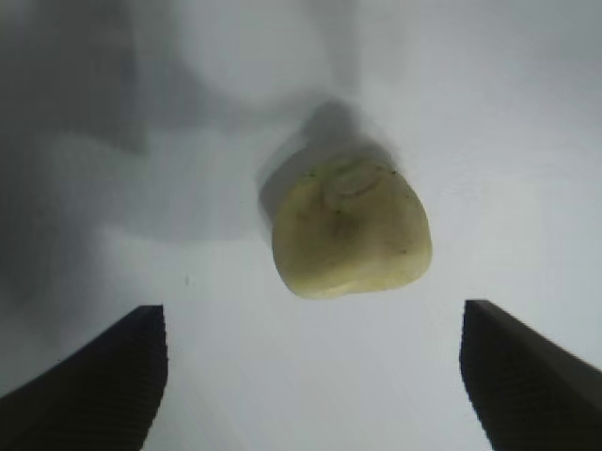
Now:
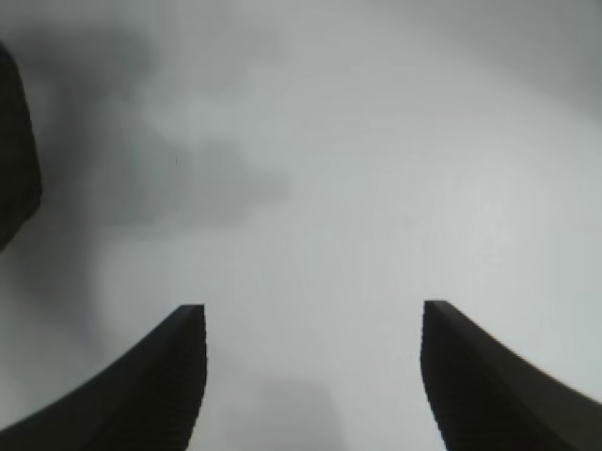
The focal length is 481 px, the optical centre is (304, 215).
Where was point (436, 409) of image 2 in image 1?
on the gripper
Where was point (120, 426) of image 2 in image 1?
on the gripper
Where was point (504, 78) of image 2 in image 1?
out of view
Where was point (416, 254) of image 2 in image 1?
out of view
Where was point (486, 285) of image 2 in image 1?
out of view
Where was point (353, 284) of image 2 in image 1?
out of view
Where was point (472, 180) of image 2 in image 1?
out of view
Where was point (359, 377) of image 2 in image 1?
out of view
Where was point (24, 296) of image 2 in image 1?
out of view
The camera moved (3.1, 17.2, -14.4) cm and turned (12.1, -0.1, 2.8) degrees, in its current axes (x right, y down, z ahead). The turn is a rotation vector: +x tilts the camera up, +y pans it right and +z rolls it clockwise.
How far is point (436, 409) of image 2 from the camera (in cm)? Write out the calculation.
Same point in image 1: it moves with the camera, so can't triangulate
Depth ≈ 11.1 cm
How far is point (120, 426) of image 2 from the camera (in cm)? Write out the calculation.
Same point in image 1: it moves with the camera, so can't triangulate
Depth ≈ 7.2 cm
